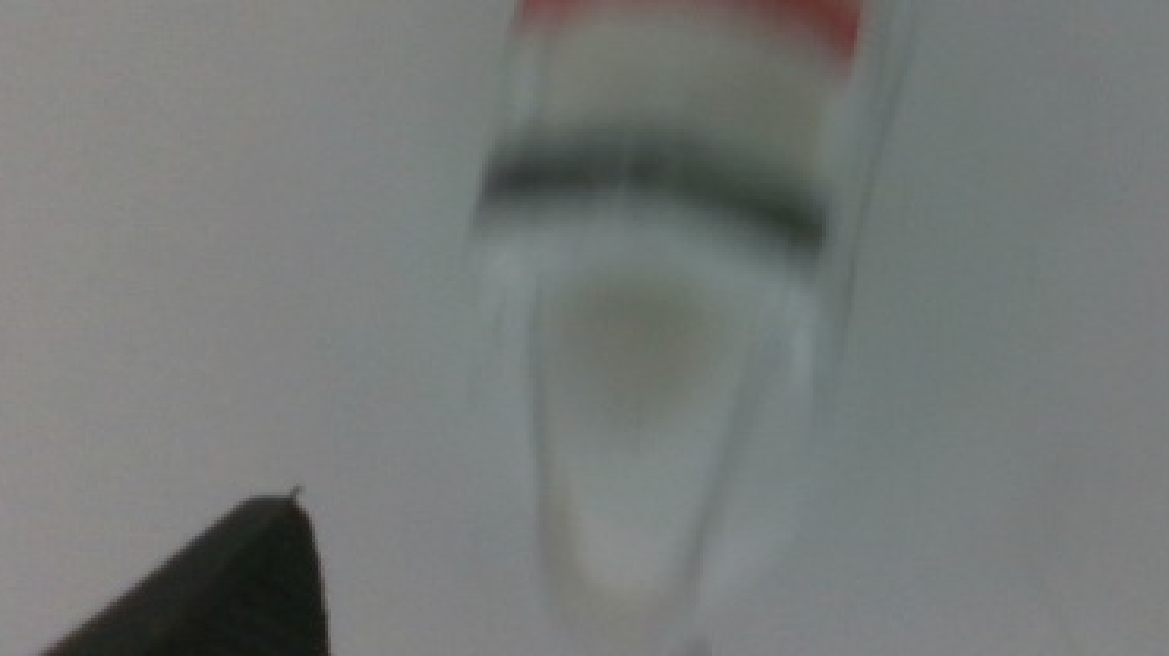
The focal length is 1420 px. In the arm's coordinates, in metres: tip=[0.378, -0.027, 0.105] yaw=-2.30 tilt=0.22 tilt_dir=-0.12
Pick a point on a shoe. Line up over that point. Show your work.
Shoe: pixel (679, 178)
Where the gripper would land: (819, 329)
Gap right in the image ≈ -0.016 m
Gap up in the image ≈ 0.025 m
Image right, in the arm's axes = (cos(yaw), sin(yaw)) = (cos(-2.30), sin(-2.30)) = (-0.666, -0.746)
Image up, in the arm's axes = (-sin(yaw), cos(yaw)) = (0.746, -0.666)
Move = gap right × image right + gap up × image up = -0.016 × (-0.666, -0.746) + 0.025 × (0.746, -0.666) = (0.029, -0.005) m
Target = tip + move = (0.378, -0.027) + (0.029, -0.005) = (0.407, -0.032) m
Length of the move = √(0.029² + (-0.005)²) = 0.029 m
Lined up before the move (within 0.02 m)? 0.029 ≥ 0.02, so no
